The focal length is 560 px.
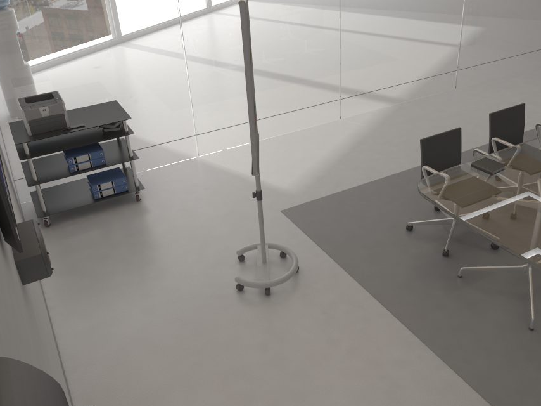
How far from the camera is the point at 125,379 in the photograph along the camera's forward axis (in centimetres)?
352

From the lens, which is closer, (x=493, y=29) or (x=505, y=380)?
(x=505, y=380)

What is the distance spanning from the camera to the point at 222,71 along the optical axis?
592 cm

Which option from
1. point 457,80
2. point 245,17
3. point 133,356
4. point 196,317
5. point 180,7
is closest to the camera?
point 245,17

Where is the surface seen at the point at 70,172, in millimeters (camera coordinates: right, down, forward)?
(-1799, -276, 5049)

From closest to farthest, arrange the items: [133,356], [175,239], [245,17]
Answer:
[245,17] → [133,356] → [175,239]

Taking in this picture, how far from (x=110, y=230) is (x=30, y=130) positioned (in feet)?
3.57

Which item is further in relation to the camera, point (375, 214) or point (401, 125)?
point (401, 125)

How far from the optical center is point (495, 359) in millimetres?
3473

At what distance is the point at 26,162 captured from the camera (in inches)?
208

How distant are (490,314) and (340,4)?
3.92m

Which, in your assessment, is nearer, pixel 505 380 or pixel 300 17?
pixel 505 380

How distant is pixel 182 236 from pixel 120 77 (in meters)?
1.76

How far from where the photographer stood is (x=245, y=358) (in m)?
3.61

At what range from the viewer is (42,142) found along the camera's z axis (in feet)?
16.5

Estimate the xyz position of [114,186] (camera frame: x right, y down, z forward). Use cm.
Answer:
(-146, -16, 527)

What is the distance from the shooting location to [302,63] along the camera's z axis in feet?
20.8

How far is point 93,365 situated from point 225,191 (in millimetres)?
2320

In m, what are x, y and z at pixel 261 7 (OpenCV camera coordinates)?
(-0.10, -2.04, 5.81)

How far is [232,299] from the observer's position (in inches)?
162

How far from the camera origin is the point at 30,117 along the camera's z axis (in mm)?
4723

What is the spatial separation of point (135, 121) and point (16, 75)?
1179 millimetres

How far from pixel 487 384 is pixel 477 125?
3.95 meters
